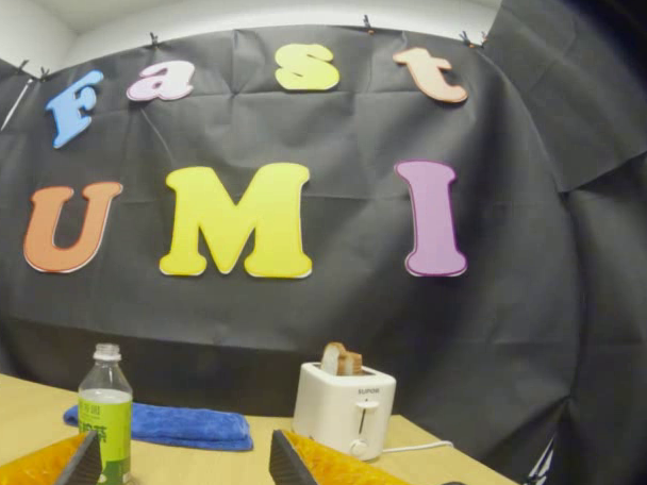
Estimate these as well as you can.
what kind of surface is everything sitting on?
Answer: everything is sitting on a light wooden table.
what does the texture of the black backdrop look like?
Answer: wrinkled with fold creases
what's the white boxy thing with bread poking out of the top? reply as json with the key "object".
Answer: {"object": "toaster"}
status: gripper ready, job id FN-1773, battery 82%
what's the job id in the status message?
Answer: the job id is FN-1773.
I need to know which of the bottle near (106, 417) and the surface at (115, 294) is farther from the camera.
Answer: surface at (115, 294)
Tell me how far into the scene the surface at (446, 145) sits, measured from the camera. Report lengths in inches. A rough figure will do. Digits only.
Answer: 32
